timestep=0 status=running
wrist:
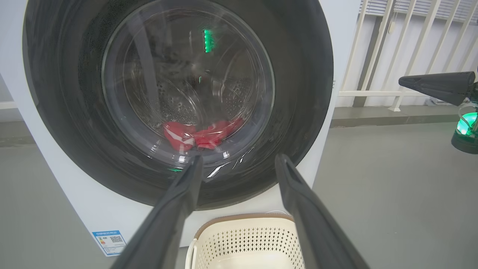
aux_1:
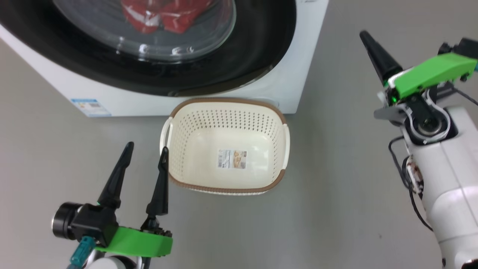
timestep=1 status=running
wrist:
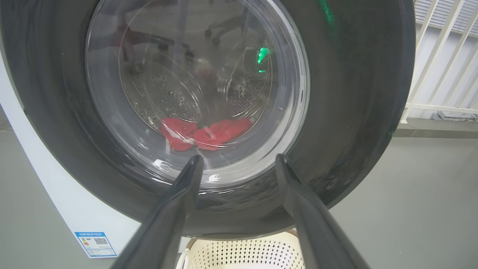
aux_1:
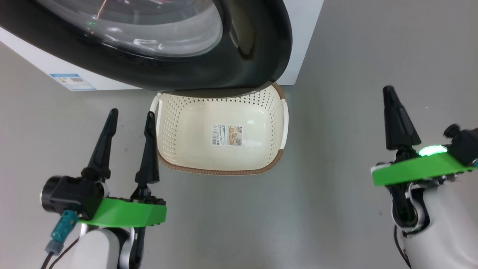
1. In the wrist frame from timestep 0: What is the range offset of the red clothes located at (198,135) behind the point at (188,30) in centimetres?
Roughly 15.1cm farther from the camera.
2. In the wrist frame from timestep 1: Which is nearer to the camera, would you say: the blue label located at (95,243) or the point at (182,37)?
the point at (182,37)
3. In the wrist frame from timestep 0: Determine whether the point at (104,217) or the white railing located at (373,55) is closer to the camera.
The point at (104,217), I think.
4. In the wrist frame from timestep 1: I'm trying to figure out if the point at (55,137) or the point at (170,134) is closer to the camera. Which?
I'd say the point at (55,137).
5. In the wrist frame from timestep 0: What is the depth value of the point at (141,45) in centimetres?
29.5cm or so.
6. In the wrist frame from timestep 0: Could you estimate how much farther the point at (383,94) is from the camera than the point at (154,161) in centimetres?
Depth difference is 93.4cm.
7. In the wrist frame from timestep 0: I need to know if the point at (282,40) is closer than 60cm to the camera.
Yes.
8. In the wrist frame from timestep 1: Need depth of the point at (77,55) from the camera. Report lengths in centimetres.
Depth: 23.7cm.
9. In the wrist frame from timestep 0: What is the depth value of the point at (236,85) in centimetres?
About 37.8cm.
